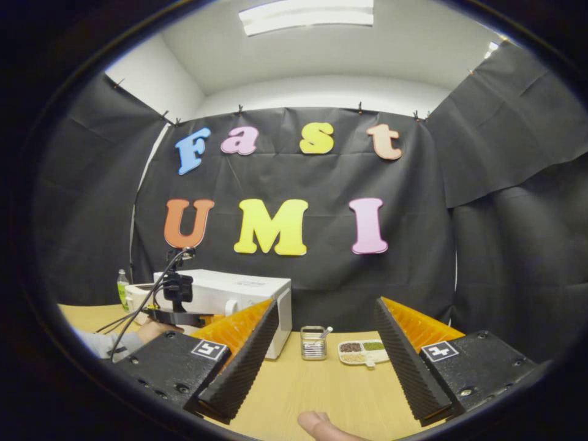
which is deeper point (384, 365) or point (348, 247)
Answer:
Point (348, 247) lies farther out.
how far away is point (381, 223) from the camera in this shot
In inches, please.
Answer:
34.9 in from the camera.
At what distance from the camera does point (335, 168) appear (inches)?
Answer:
40.1 in, roughly.
60 in: is point (188, 242) farther than that from the camera? True or false?
Answer:
False.
How far off is point (157, 237) from whoever took this picture (inches)?
Answer:
37.9 in or so.
